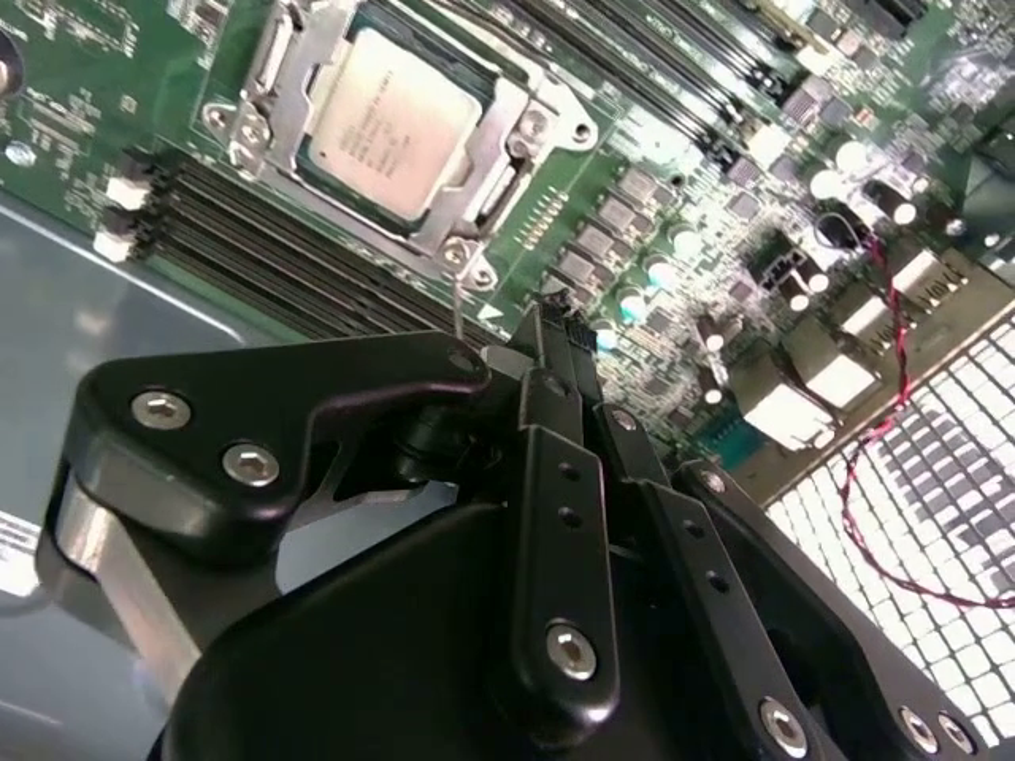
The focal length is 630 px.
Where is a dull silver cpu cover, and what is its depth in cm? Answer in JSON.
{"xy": [508, 129], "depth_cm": 17.8}
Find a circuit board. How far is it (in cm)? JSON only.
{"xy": [666, 191], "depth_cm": 19.0}
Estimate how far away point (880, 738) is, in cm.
7.6
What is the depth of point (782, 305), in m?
0.208
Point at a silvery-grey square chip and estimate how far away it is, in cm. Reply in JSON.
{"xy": [389, 119], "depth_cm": 17.8}
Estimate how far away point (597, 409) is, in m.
0.127
